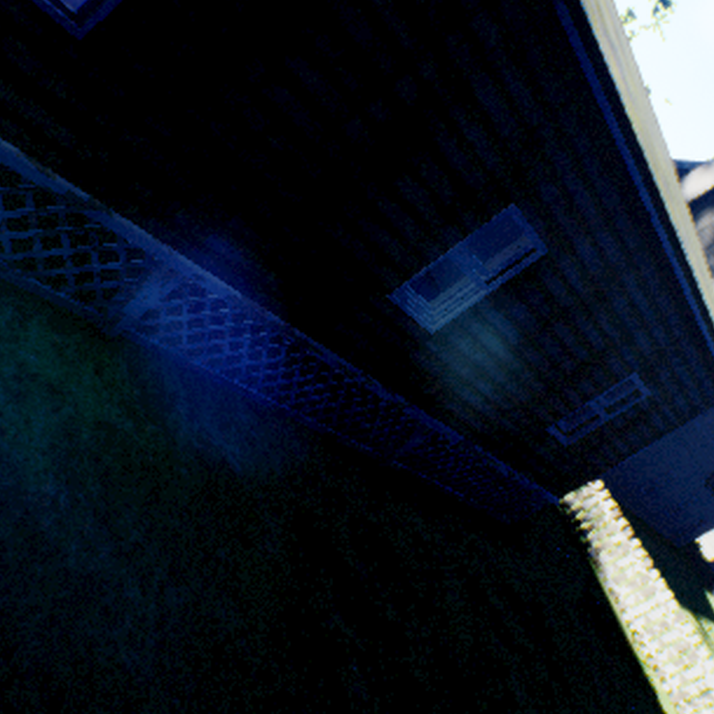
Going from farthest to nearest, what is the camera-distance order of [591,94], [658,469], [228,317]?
[658,469] > [228,317] > [591,94]

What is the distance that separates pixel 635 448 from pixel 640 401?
1874 mm

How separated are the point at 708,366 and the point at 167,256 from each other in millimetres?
8903

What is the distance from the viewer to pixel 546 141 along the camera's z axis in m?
6.87

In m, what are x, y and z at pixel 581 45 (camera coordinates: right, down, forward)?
(1.39, -1.92, 4.57)

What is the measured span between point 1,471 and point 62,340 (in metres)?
1.62

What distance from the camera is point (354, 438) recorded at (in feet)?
32.9

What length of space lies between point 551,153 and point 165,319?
3.96 metres

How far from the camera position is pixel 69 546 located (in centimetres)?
494

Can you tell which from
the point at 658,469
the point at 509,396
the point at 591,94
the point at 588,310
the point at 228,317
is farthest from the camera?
the point at 658,469

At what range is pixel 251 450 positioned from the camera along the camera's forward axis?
7770 millimetres

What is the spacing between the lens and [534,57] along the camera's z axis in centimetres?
607

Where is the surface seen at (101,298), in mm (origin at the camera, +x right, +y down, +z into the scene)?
(-2243, -522, 6583)

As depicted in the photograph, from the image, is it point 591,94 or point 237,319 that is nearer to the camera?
point 591,94

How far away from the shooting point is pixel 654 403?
489 inches

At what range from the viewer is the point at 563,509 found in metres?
19.7

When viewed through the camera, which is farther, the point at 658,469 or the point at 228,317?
the point at 658,469

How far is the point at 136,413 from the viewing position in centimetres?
646

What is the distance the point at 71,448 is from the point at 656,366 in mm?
8867

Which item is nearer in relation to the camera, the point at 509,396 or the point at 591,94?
the point at 591,94

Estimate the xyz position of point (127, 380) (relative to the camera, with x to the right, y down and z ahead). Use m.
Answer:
(-2.03, 0.20, 6.64)

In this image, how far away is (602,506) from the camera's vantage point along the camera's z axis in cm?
1913

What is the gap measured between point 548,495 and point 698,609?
23435 millimetres
